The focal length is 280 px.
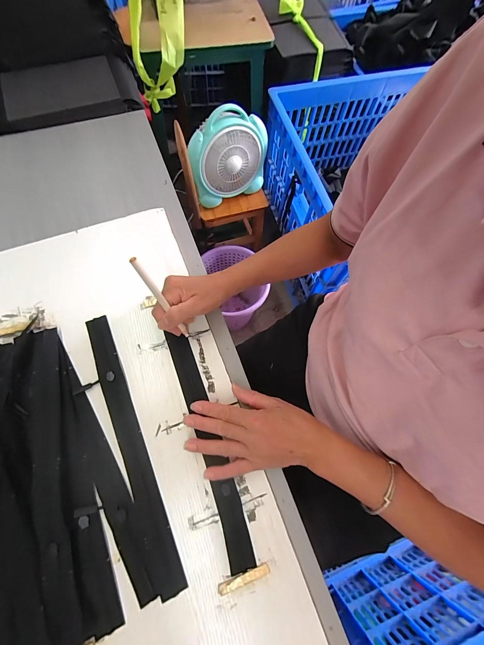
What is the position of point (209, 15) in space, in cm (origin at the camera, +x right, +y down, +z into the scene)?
(-8.2, -77.7, 70.8)

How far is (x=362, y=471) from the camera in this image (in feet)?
1.051

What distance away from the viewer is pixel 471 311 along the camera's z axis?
19.1cm

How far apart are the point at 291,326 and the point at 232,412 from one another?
232 mm

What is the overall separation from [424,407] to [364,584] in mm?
687

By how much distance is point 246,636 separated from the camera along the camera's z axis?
29.7 centimetres

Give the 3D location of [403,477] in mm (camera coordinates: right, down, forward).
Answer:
(179, 171, 310)

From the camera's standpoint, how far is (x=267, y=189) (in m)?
1.120

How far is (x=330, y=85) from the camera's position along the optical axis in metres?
0.883

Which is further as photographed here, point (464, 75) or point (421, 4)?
point (421, 4)

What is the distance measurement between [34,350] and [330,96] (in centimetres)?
110.1

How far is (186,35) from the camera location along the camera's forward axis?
2.180 ft

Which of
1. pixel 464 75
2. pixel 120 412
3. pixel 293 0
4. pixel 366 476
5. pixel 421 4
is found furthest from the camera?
pixel 421 4

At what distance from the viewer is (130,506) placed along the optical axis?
0.331 metres

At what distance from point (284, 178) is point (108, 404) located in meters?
0.898

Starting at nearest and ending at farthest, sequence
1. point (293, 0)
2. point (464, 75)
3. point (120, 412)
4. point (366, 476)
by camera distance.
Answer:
1. point (464, 75)
2. point (366, 476)
3. point (120, 412)
4. point (293, 0)

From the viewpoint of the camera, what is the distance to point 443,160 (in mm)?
199

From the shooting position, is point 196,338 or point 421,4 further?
point 421,4

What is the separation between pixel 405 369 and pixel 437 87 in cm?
21.6

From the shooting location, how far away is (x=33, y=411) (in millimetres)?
349

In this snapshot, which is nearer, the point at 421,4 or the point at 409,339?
the point at 409,339

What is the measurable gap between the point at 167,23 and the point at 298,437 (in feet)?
2.959

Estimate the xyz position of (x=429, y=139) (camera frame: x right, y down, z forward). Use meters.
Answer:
(0.139, -0.135, 0.207)
